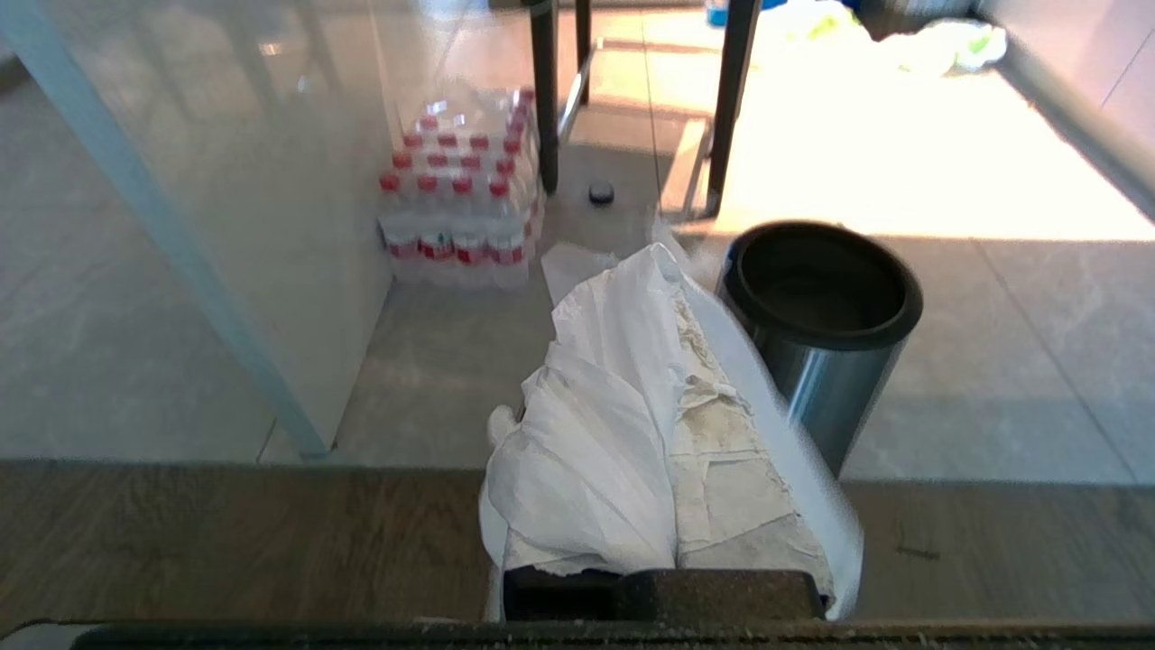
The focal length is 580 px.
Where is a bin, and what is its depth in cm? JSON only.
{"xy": [819, 292], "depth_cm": 72.1}
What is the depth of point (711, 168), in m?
1.16
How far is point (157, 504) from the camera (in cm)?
81.0
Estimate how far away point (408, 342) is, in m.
1.00
